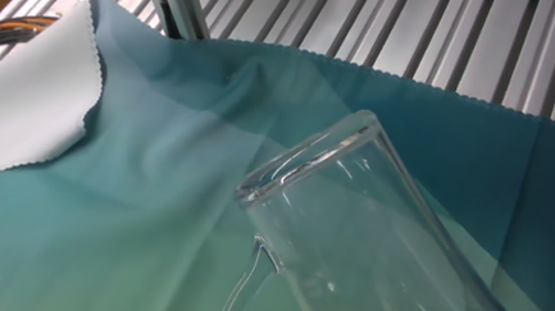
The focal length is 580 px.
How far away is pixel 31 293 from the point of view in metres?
0.471

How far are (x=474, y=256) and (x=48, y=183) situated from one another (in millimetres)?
379

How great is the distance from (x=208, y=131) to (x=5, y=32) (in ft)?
1.020

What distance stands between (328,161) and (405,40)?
180mm

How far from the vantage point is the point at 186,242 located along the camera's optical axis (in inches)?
18.88

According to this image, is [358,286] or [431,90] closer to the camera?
[358,286]

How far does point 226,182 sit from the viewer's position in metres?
0.510

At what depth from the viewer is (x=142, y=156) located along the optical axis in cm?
54.0

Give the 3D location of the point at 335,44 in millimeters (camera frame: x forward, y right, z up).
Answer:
(595, 58, 112)

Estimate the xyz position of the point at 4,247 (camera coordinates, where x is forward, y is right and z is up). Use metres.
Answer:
(0.502, -0.244, -0.082)

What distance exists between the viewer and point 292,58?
21.62 inches

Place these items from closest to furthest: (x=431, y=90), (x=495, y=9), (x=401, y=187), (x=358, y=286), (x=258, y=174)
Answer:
(x=358, y=286) → (x=401, y=187) → (x=258, y=174) → (x=431, y=90) → (x=495, y=9)

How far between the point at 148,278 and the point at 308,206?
0.470 feet

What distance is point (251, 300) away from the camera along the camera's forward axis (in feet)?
1.453

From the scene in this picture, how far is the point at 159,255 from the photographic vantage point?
47.6cm

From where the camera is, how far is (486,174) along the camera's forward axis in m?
0.481

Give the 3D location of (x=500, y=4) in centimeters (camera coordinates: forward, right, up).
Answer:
(59.3, 21.8, 14.8)

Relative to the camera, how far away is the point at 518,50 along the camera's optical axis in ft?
1.824

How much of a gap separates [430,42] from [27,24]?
1.487ft

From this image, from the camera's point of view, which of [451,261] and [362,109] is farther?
[362,109]

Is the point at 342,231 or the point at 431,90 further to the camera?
the point at 431,90

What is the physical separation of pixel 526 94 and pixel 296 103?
199 mm

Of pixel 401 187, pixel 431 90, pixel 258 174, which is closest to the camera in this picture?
pixel 401 187
